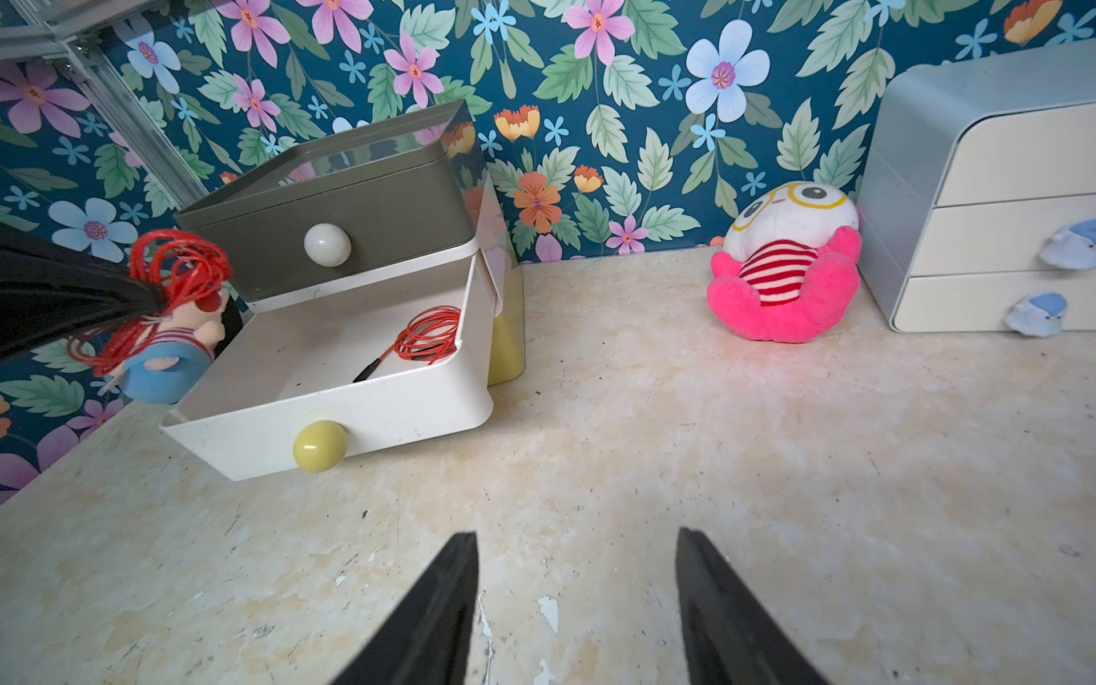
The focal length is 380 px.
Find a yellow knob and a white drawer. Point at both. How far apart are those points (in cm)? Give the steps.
Yellow knob: at (321, 438), depth ~ 22.9 cm
White drawer: at (1006, 160), depth ~ 24.6 cm
Gap in the image plane ~ 46.0 cm
Depth gap = 24.6 - 22.9 = 1.7 cm
Straight-line distance = sqrt(gap in the image plane**2 + depth gap**2) = sqrt(46.0**2 + 1.7**2) = 46.0 cm
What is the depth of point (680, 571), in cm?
9.2
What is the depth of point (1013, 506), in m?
0.225
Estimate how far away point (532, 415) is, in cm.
35.5
